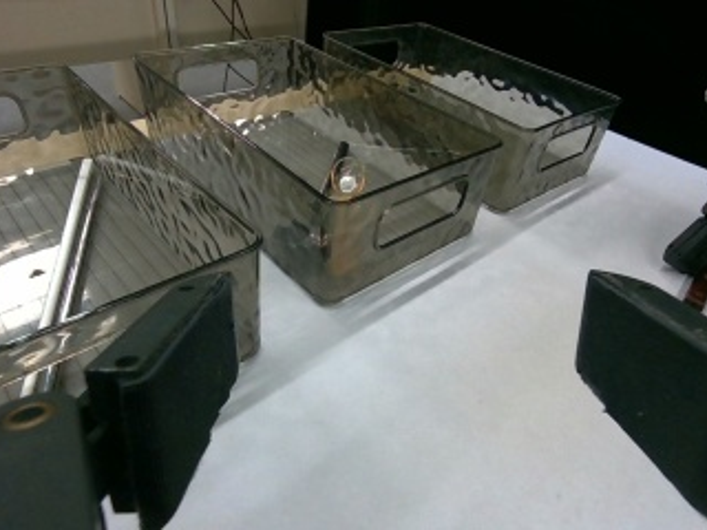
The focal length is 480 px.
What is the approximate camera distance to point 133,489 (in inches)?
2.62

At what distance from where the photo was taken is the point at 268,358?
0.863ft

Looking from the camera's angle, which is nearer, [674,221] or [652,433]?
[652,433]

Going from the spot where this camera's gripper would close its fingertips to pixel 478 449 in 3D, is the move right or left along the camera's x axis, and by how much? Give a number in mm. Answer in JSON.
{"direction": "right", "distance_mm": 47}

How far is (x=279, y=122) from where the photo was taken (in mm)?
492

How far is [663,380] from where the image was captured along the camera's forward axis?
0.245 feet

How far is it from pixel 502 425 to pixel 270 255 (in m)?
0.178

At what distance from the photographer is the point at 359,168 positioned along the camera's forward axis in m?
0.430

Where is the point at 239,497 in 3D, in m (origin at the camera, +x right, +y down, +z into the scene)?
(-0.048, 0.099, 0.205)

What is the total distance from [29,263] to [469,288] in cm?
27.9

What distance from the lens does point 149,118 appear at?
1.330ft

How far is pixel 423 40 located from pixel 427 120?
26.8 cm

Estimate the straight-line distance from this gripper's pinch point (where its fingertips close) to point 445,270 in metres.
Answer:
0.229

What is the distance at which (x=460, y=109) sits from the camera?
38.7 cm

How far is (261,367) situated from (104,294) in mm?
107

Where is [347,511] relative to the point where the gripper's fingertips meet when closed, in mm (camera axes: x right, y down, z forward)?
(-16, 98, 92)

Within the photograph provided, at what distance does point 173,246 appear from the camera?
31.5 centimetres

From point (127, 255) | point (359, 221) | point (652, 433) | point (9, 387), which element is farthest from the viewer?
point (127, 255)

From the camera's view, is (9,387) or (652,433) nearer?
(652,433)

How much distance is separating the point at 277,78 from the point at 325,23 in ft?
2.417

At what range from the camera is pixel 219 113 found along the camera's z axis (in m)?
0.466

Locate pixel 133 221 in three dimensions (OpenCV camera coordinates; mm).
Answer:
(-154, -30, 341)

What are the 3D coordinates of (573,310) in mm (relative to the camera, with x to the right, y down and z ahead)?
(148, 30, 316)

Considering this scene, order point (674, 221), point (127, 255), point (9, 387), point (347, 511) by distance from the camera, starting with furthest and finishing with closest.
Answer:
point (674, 221)
point (127, 255)
point (347, 511)
point (9, 387)

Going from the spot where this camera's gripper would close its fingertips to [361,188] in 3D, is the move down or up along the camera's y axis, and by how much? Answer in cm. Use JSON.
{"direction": "up", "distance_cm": 7.2}

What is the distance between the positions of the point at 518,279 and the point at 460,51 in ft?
1.090

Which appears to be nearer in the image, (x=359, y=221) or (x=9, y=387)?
(x=9, y=387)
